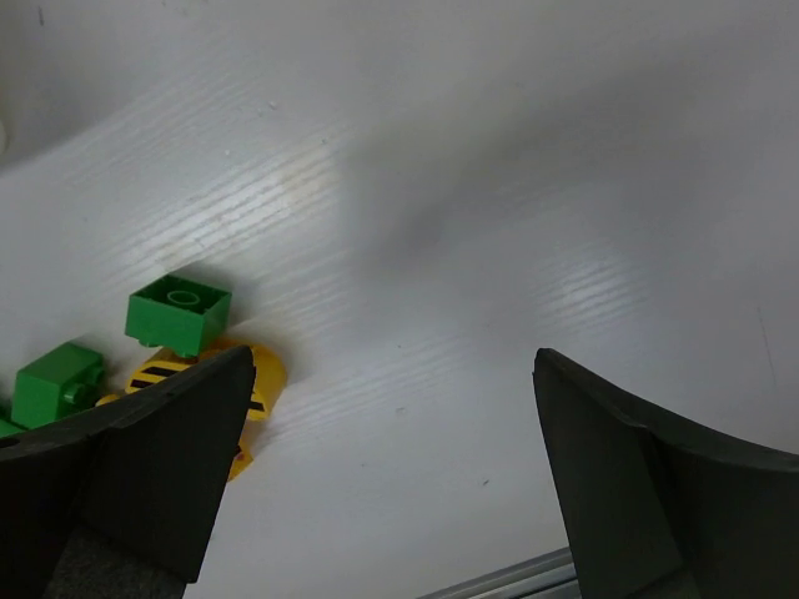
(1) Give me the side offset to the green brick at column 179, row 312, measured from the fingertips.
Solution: 8.9 cm left
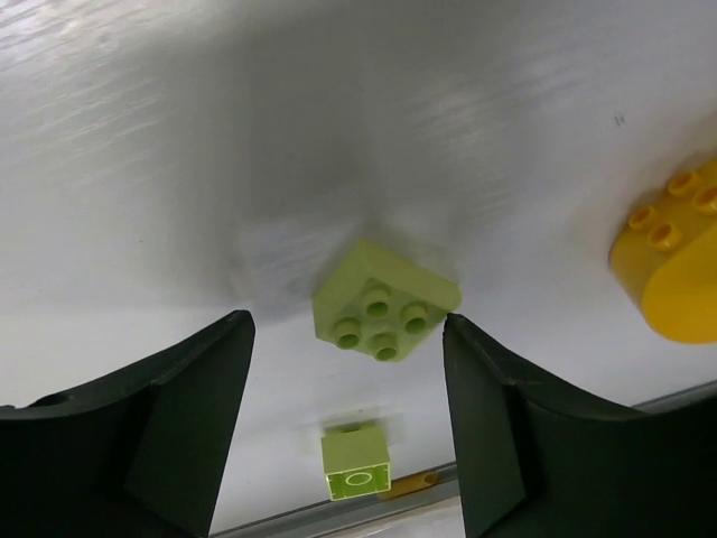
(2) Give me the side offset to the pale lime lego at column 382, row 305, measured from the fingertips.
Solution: 1.4 cm right
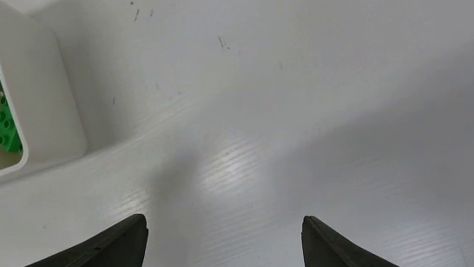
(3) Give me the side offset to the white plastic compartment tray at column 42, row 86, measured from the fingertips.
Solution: 15.8 cm left
